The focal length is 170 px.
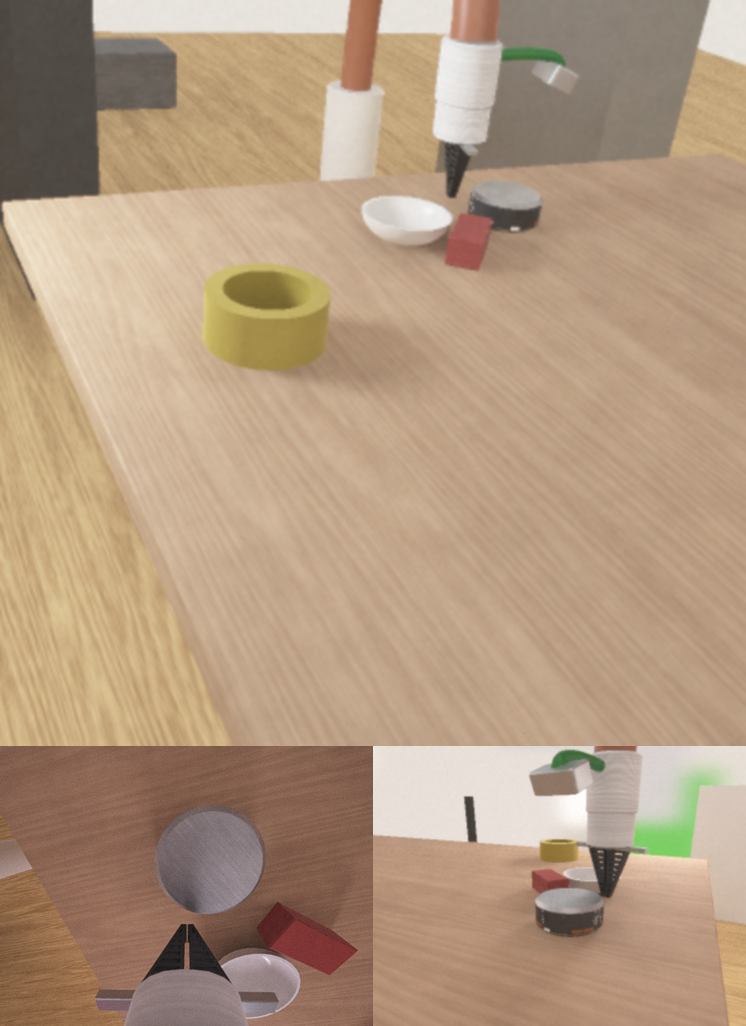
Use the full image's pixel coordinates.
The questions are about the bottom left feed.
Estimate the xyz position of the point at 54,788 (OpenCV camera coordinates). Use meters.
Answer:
(-0.108, -0.080, 0.137)

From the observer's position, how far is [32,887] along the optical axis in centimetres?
99.0

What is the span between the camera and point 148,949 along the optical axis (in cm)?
19.9

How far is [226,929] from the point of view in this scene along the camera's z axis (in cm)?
18.7

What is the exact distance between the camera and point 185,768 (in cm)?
13.1

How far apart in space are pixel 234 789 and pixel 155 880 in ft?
0.347

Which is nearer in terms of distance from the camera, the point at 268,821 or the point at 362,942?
the point at 268,821

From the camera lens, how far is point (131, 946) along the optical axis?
0.648ft

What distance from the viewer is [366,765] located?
0.129 metres

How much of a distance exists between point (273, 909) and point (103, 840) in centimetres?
17.9

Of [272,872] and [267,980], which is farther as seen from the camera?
[267,980]

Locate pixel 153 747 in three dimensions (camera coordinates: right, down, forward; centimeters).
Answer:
(-2.5, -10.4, 12.6)

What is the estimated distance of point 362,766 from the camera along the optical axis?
0.129 m

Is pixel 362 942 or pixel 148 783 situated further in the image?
pixel 362 942

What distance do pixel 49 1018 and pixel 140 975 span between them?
1966mm

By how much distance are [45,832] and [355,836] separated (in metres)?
0.277

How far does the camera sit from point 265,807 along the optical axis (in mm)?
141
